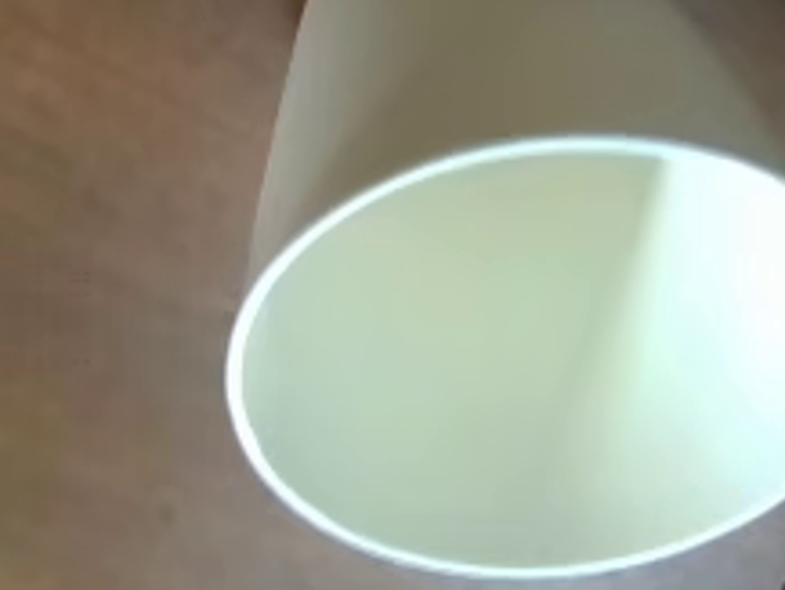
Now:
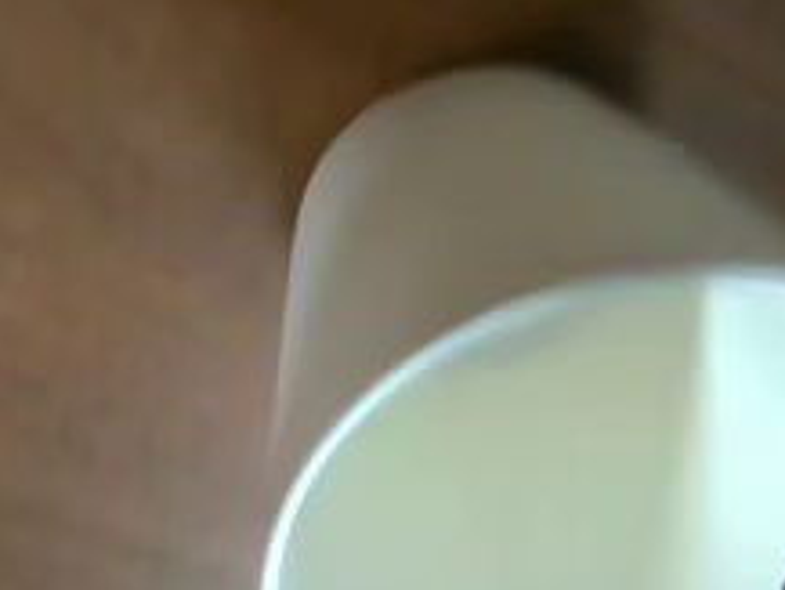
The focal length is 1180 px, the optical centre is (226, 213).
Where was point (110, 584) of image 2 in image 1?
[131, 324]
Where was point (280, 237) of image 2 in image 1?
[285, 33]
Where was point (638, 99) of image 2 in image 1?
out of view
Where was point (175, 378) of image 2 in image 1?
[191, 152]
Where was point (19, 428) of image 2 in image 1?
[50, 190]
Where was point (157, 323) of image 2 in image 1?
[174, 104]
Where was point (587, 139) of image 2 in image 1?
out of view
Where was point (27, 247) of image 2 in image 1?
[54, 32]
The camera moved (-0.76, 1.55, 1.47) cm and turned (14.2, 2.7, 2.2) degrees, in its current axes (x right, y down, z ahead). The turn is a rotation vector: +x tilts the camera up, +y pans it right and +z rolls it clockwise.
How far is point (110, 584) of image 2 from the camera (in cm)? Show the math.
In image 1: (131, 324)
Lens distortion: small
Without the rotation = (131, 324) rotated by (-14.2, -2.7, -2.2) degrees = (78, 639)
Parallax in y = 639 - 584 = 55 px
Pixels from centre = 639 - 213 = 426 px
Depth = (focal length × move down - pixels from centre × move ahead) / parallax = (1180 × 1.55 - 426 × 1.47) / 55 = (1829 - 626.22) / 55 = 1202.78 / 55 = 21.9 cm
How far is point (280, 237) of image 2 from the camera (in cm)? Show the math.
In image 1: (285, 33)
Lens distortion: small
Without the rotation = (285, 33) rotated by (-14.2, -2.7, -2.2) degrees = (228, 326)
Parallax in y = 326 - 237 = 89 px
Pixels from centre = 326 - 213 = 113 px
Depth = (focal length × move down - pixels from centre × move ahead) / parallax = (1180 × 1.55 - 113 × 1.47) / 89 = (1829 - 166.11) / 89 = 1662.89 / 89 = 18.7 cm
